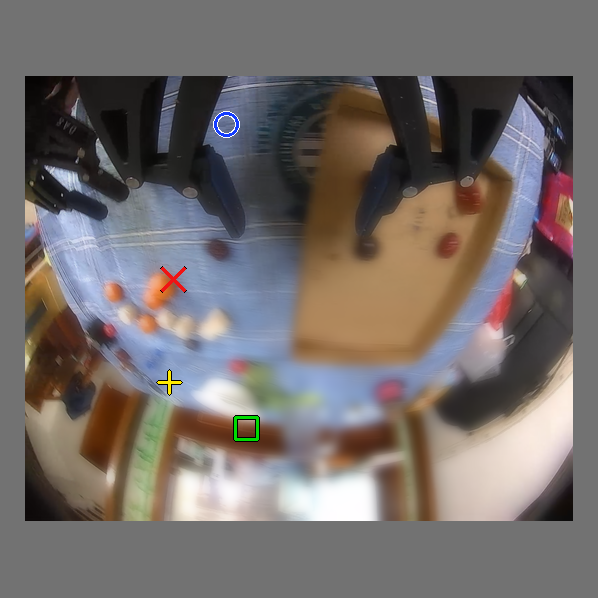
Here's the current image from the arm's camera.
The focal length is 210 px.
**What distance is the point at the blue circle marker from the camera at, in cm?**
13.4 cm

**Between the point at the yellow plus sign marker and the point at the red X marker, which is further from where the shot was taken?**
The point at the yellow plus sign marker

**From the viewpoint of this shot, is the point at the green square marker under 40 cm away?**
No

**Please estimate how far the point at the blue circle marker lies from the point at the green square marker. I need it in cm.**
104.3 cm

